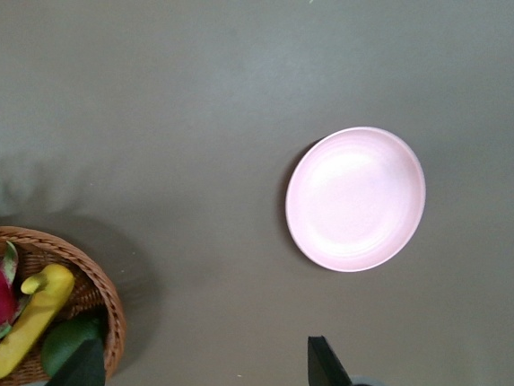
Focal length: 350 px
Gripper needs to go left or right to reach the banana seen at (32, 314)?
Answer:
left
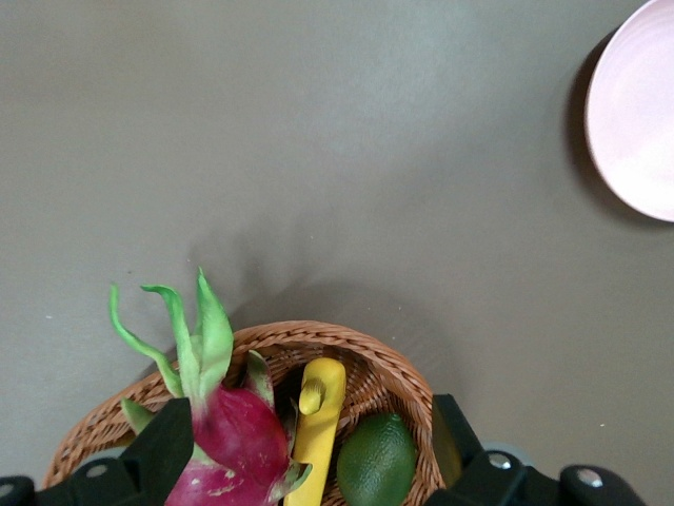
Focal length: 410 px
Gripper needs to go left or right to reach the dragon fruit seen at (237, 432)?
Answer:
left
